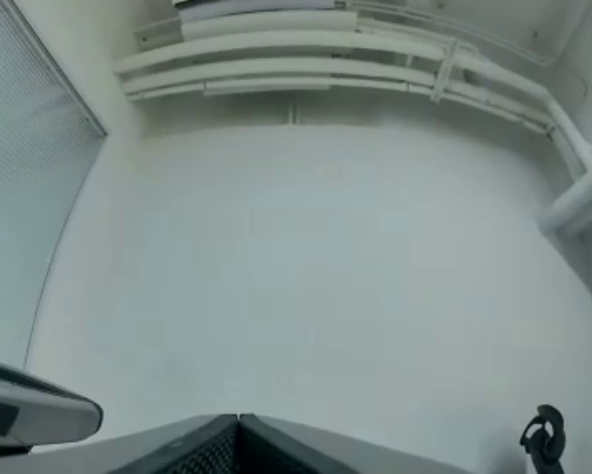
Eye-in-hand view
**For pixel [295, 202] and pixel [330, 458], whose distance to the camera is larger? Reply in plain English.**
Of pixel [295, 202] and pixel [330, 458], the camera is farther from pixel [295, 202].

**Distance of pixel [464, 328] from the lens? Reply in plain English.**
Seen from the camera, pixel [464, 328] lies at a depth of 107 cm.

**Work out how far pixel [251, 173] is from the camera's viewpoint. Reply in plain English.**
The camera sees pixel [251, 173] at a depth of 146 cm.

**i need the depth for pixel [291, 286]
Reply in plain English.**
The camera sees pixel [291, 286] at a depth of 113 cm.

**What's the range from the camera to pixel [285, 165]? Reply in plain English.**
The distance from the camera to pixel [285, 165] is 150 cm.

